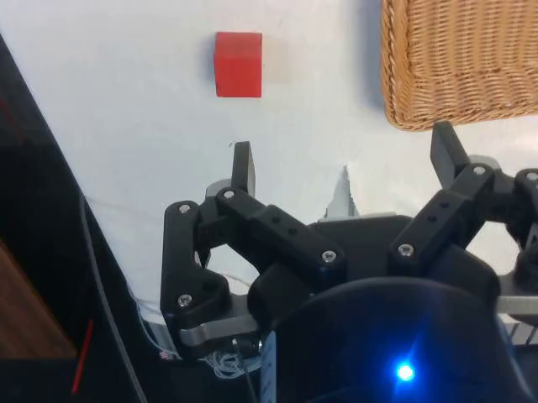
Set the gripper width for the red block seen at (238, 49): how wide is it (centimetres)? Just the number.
5
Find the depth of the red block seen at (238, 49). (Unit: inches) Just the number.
21
